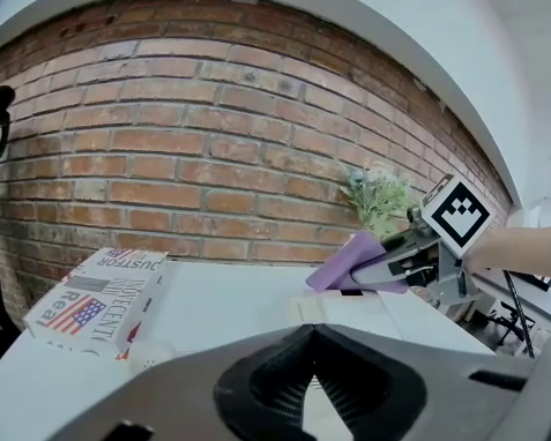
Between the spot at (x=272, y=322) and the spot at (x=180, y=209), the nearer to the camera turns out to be the spot at (x=272, y=322).
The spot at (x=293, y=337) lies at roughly 8.3 cm from the camera.
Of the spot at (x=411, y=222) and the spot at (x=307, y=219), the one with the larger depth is the spot at (x=307, y=219).
